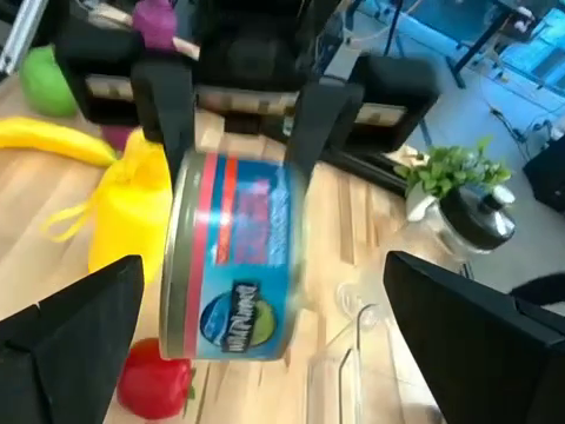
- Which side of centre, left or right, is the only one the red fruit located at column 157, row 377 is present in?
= left
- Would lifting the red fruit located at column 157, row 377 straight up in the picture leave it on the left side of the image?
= yes
